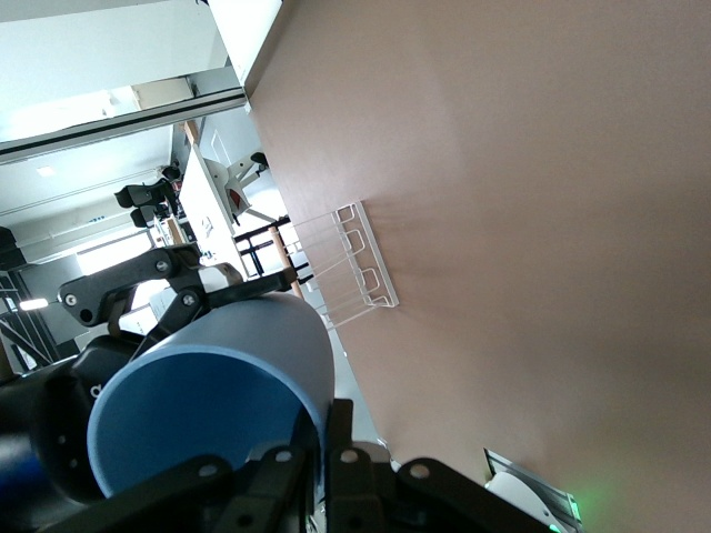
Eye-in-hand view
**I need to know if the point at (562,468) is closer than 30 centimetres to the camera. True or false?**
false

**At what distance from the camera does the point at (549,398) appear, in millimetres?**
roughly 615 millimetres

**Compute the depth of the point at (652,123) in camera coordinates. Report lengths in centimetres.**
roughly 36.4 centimetres

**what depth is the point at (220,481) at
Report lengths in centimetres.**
roughly 10.7 centimetres

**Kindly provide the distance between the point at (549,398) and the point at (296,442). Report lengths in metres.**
roughly 0.584 metres

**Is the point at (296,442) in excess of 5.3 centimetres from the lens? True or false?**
true

